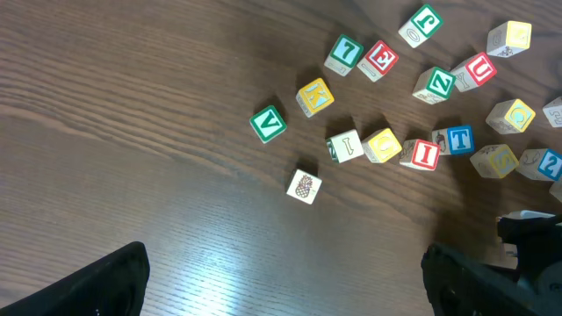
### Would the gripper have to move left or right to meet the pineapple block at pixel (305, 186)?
Right.

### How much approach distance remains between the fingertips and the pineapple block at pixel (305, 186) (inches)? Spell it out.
Eight inches.

